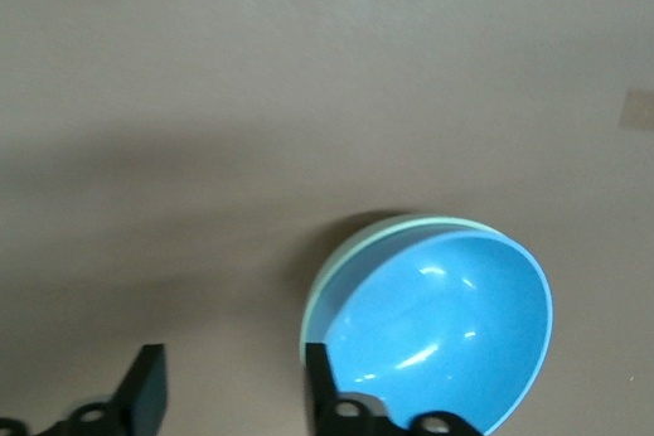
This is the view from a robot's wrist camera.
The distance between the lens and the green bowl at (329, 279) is 248 mm.
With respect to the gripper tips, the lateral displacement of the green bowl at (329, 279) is 42 mm right.
